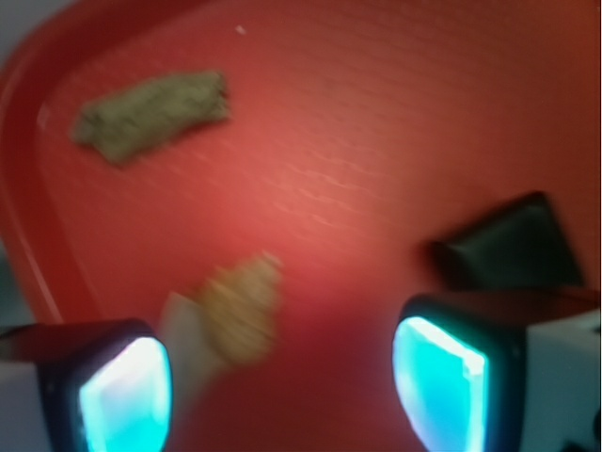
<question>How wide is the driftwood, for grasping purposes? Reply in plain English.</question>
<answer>The driftwood is approximately 2.4 centimeters in width.</answer>
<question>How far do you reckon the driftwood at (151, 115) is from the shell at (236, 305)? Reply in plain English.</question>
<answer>From the driftwood to the shell it is 8.1 centimeters.</answer>
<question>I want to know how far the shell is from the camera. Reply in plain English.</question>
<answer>Seen from the camera, the shell lies at a depth of 9.8 centimeters.</answer>
